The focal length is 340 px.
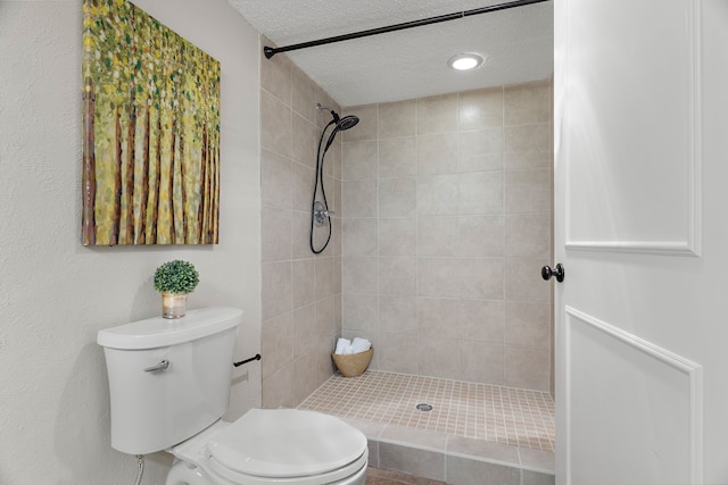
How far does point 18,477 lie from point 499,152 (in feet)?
8.21

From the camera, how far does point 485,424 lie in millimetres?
1776

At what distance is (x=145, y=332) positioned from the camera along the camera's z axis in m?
0.93

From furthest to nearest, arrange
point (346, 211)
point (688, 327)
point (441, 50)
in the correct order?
point (346, 211) → point (441, 50) → point (688, 327)

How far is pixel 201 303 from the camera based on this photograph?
4.32ft

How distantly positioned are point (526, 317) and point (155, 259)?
208 cm

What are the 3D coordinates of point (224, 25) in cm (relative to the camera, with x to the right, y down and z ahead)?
(-59, -92, 144)

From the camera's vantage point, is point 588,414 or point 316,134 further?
point 316,134

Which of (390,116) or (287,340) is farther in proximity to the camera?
(390,116)

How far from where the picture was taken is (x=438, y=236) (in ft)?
7.83

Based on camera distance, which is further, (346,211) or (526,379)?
(346,211)

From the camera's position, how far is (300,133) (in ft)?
6.68

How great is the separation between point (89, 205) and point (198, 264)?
0.44 m

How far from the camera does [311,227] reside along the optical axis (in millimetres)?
2170

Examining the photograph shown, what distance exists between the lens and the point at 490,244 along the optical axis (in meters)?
2.27

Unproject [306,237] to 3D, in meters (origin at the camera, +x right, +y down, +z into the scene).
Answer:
(-0.36, -0.03, 2.12)

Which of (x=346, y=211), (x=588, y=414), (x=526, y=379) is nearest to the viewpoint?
(x=588, y=414)

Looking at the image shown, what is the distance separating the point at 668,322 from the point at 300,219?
1766mm

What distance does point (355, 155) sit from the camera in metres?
2.55

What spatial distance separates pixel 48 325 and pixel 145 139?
59 centimetres

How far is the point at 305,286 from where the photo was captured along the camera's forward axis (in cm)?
209

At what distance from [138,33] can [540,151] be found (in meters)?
2.13

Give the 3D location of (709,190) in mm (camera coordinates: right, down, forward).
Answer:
(448, -68, 442)
